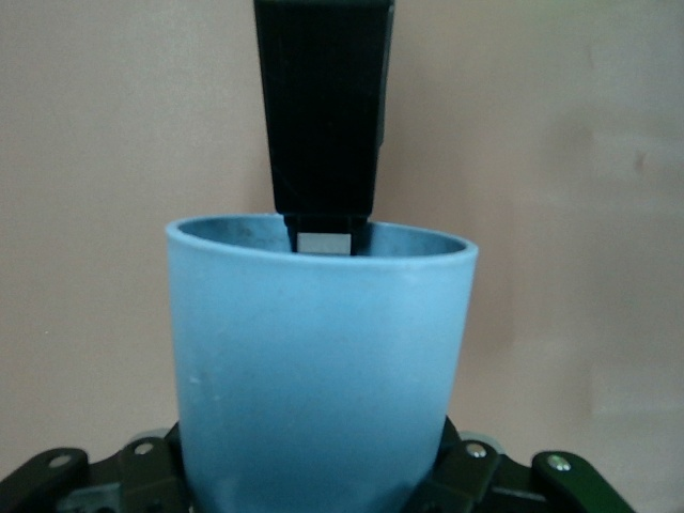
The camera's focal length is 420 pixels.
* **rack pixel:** not in the image
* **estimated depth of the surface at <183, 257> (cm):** 8.5
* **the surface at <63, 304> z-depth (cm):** 38.6
